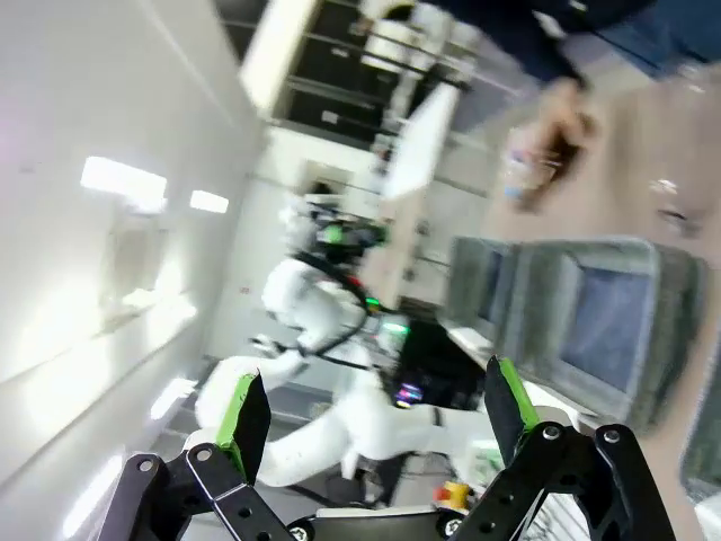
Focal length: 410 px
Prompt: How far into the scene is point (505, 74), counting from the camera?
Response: About 10.1 ft.

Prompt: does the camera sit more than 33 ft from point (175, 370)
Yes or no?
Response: No.

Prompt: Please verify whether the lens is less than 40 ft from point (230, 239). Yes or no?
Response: Yes.

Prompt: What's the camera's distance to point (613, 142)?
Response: 1.9 ft, roughly.

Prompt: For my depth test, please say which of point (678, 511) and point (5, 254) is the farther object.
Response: Point (5, 254), by depth.

